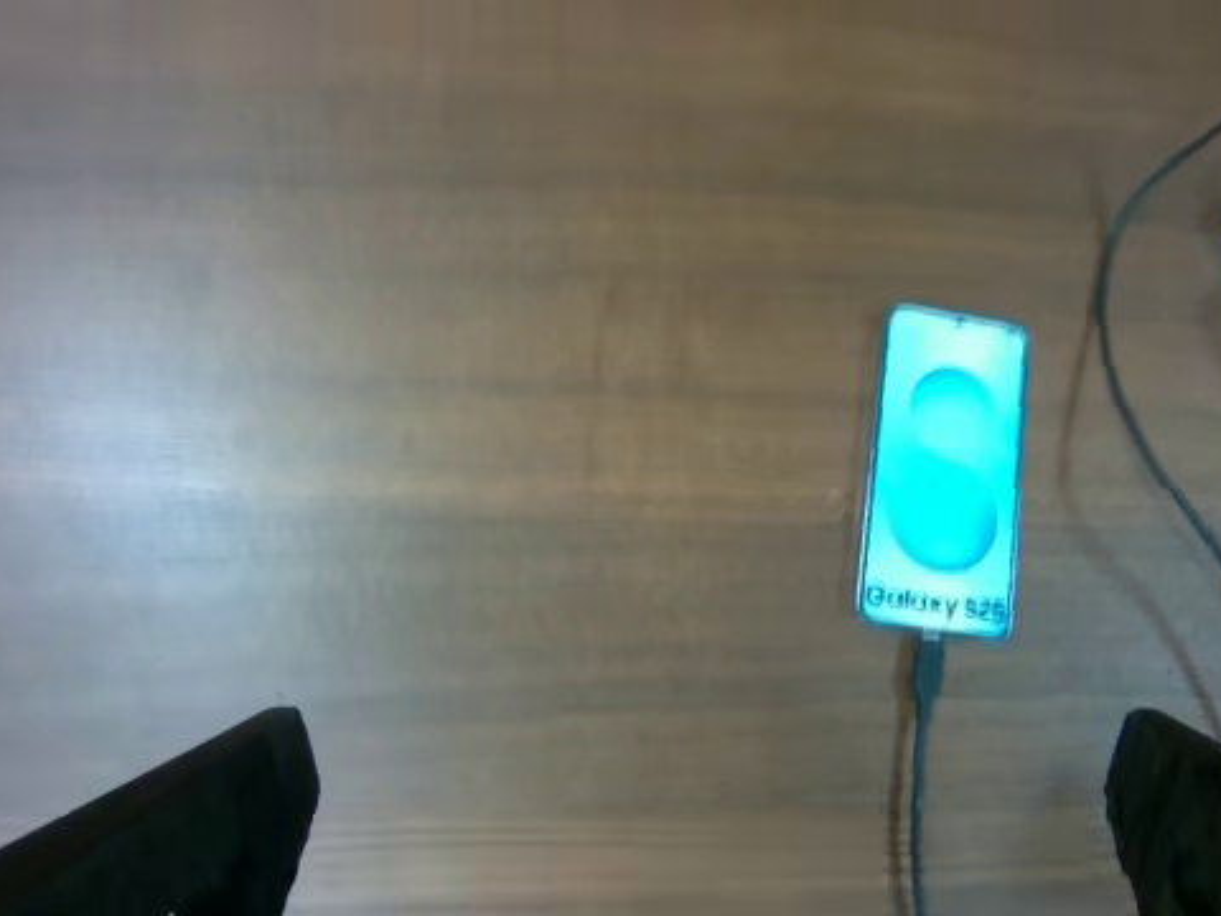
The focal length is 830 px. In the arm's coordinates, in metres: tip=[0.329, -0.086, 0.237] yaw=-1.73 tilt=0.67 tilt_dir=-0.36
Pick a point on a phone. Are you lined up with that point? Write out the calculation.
Phone: at (950, 423)
Where the gripper would land if lowered vertically: (619, 663)
Gap right in the picture ≈ 0.146 m
Gap up in the picture ≈ 0.106 m
Picture right, in the arm's axes = (cos(yaw), sin(yaw)) = (cos(-1.73), sin(-1.73)) = (-0.159, -0.987)
Picture up, in the arm's axes = (-sin(yaw), cos(yaw)) = (0.987, -0.159)
Move = gap right × picture right + gap up × picture up = 0.146 × (-0.159, -0.987) + 0.106 × (0.987, -0.159) = (0.081, -0.161) m
New position = tip + move = (0.329, -0.086) + (0.081, -0.161) = (0.410, -0.247) m
Distance to move = √(0.081² + (-0.161)²) = 0.180 m
Lined up (within 0.02 m)? 0.180 ≥ 0.02, so no
